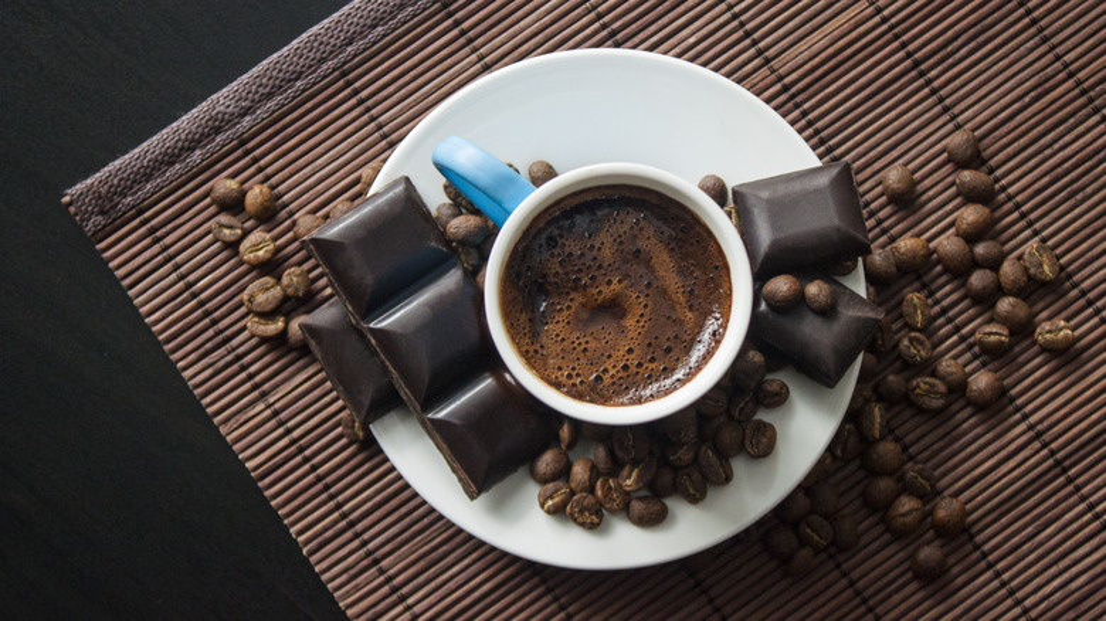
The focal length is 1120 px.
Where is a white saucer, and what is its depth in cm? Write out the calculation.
Location: (648, 135)
Edges: (606, 50), (627, 564)
Size in pixels = sqrt((627 - 606)^2 + (564 - 50)^2) = 514 px
Actual size ≈ 14.7 cm
Distance = focal length * actual size / size in pixels = 1120 * 14.7 / 514 = 32.0 cm
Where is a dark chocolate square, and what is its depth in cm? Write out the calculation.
Location: (801, 220)
Edges: (740, 228), (859, 210)
Size in pixels = sqrt((859 - 740)^2 + (228 - 210)^2) = 120 px
Actual size ≈ 3.4 cm
Distance = focal length * actual size / size in pixels = 1120 * 3.4 / 120 = 31.7 cm
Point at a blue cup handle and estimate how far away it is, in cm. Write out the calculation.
Location: (481, 177)
Edges: (438, 145), (518, 204)
Size in pixels = sqrt((518 - 438)^2 + (204 - 145)^2) = 99 px
Actual size ≈ 2.6 cm
Distance = focal length * actual size / size in pixels = 1120 * 2.6 / 99 = 29.4 cm
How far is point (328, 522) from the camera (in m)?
0.38
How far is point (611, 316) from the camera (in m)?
0.31
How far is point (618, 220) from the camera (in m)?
0.30
